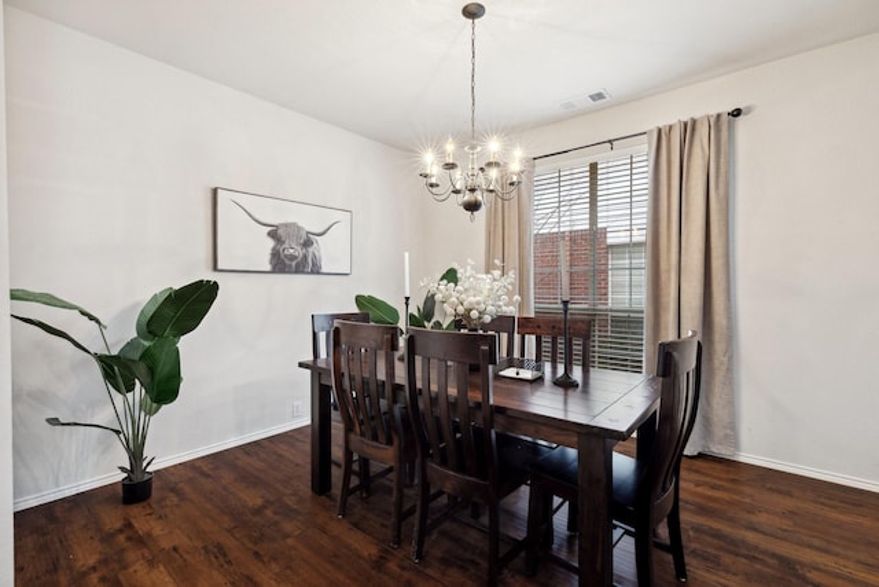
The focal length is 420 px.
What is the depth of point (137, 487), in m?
2.438
